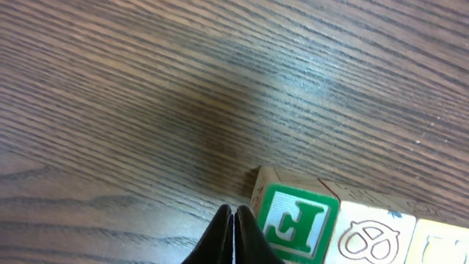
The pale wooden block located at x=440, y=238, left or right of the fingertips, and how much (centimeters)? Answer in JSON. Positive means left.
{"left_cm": -8.0}
